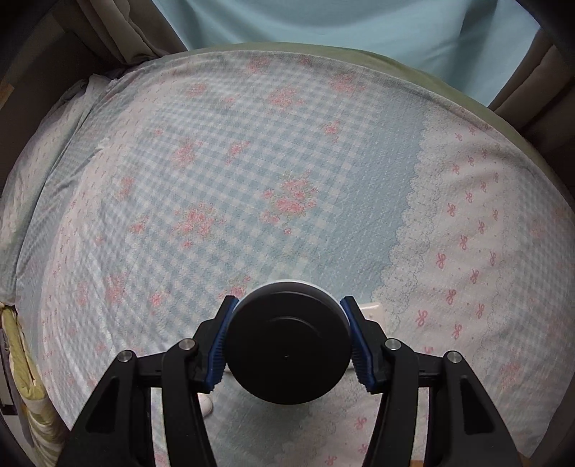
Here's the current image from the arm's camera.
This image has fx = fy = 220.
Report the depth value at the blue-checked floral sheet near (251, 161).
23.9 cm

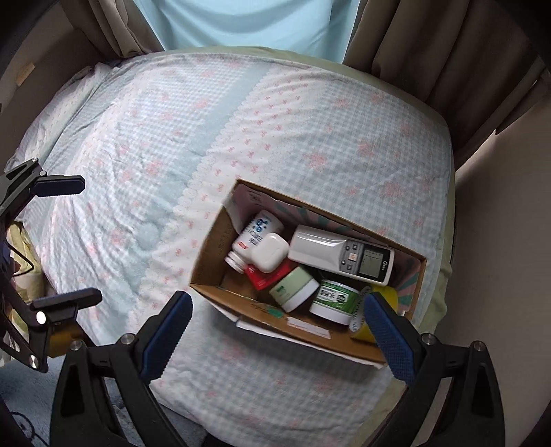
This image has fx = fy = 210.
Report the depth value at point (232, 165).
42.0 cm

